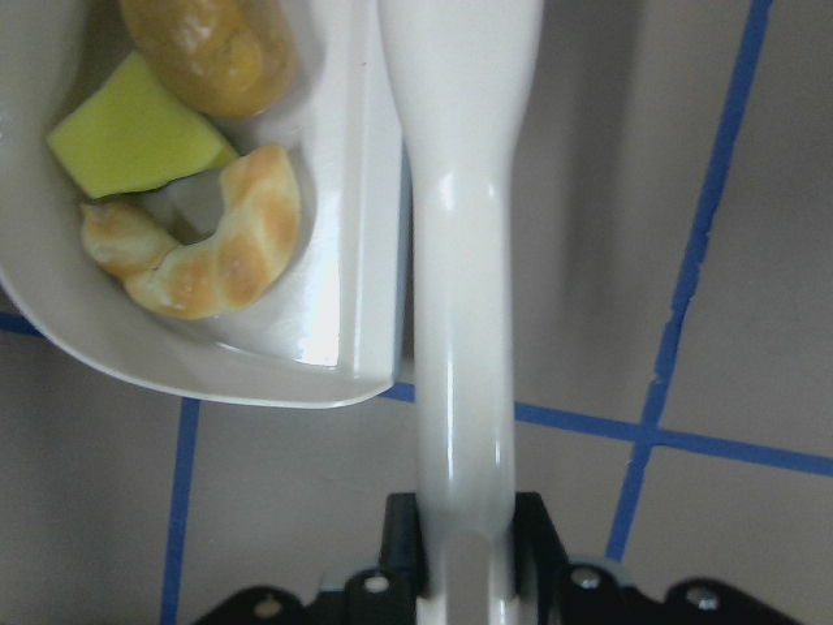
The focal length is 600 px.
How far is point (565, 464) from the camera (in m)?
0.318
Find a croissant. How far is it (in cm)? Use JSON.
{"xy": [212, 276], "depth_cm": 26.2}
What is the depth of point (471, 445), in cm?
13.9
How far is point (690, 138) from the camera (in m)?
0.285
